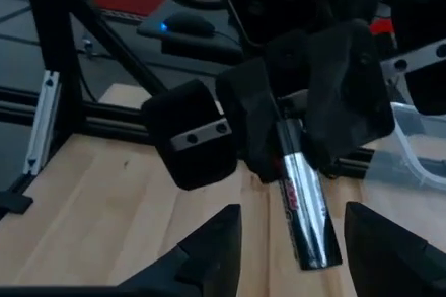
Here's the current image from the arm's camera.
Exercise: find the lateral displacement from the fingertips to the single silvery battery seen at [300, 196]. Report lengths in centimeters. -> right by 0.4
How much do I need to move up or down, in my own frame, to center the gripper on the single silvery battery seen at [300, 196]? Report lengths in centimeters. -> up by 0.9
